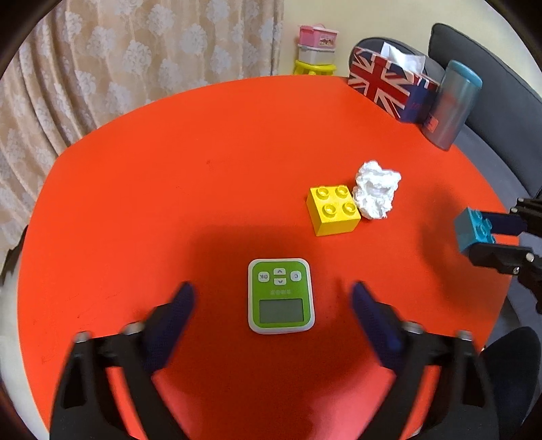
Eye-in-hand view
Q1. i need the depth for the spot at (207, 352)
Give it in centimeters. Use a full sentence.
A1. From the lens, the spot at (207, 352) is about 10.5 centimeters away.

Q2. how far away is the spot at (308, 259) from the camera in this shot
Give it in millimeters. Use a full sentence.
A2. The depth of the spot at (308, 259) is 141 millimeters.

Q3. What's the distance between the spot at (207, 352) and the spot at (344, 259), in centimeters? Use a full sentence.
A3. The spot at (207, 352) and the spot at (344, 259) are 11.1 centimeters apart.

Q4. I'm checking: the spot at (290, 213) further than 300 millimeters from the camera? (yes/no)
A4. No

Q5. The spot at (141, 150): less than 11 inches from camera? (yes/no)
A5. Yes

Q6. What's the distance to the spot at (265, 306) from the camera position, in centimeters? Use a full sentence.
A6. From the viewpoint of this photo, the spot at (265, 306) is 11.8 centimeters away.

